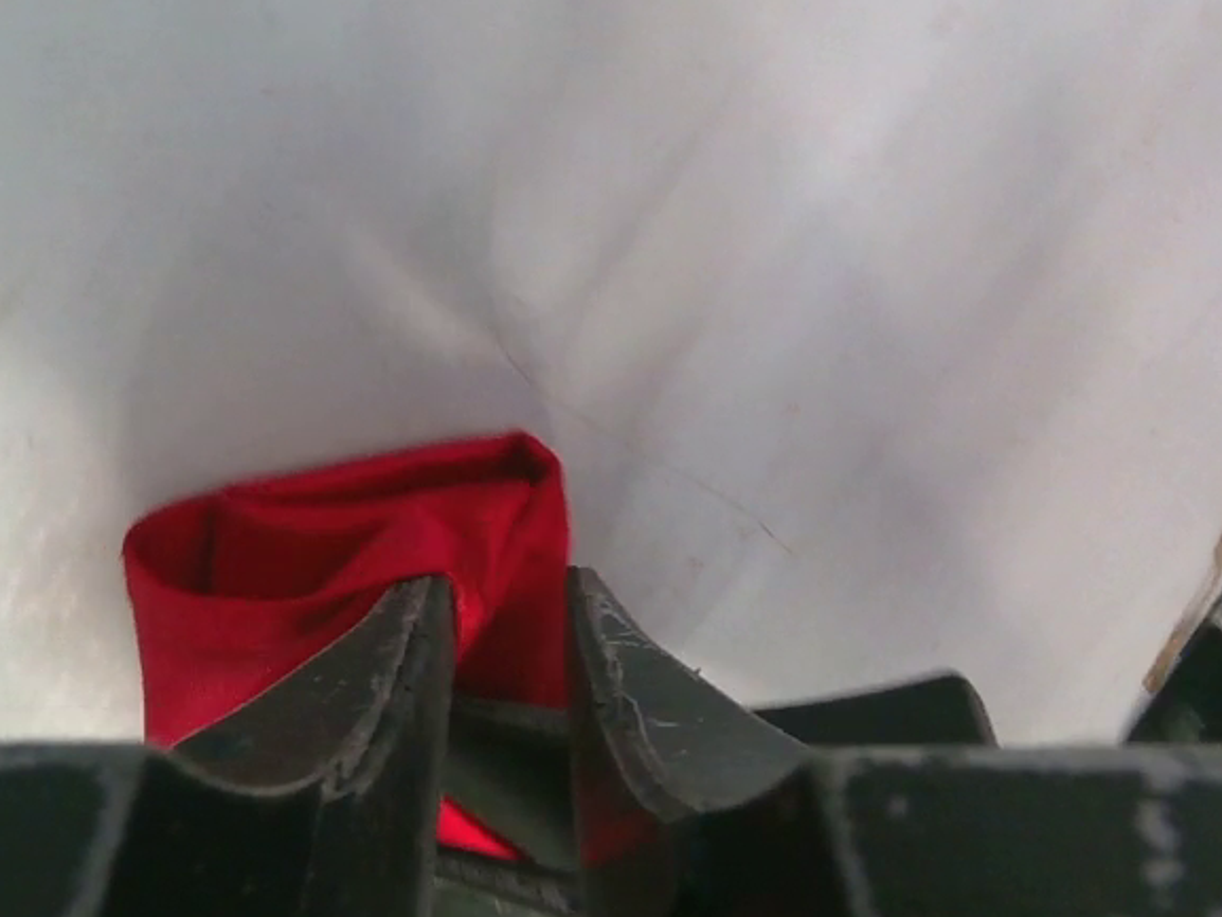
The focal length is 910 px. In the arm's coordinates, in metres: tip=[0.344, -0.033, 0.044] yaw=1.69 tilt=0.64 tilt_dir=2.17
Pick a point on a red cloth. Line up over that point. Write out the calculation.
Red cloth: pixel (265, 560)
Spot straight below the gripper: (457, 531)
Error right in the picture ~ -0.031 m
Error up in the picture ~ 0.001 m
Picture right, in the arm's axes = (cos(yaw), sin(yaw)) = (cos(1.69), sin(1.69)) = (-0.119, 0.993)
Picture up, in the arm's axes = (-sin(yaw), cos(yaw)) = (-0.993, -0.119)
Move = error right * picture right + error up * picture up = -0.031 * (-0.119, 0.993) + 0.001 * (-0.993, -0.119) = (0.003, -0.031) m
Target = tip + move = (0.344, -0.033) + (0.003, -0.031) = (0.347, -0.064) m
Distance to move = sqrt(0.003**2 + (-0.031)**2) = 0.031 m
Already lined up (within 0.02 m)? 0.031 >= 0.02, so no
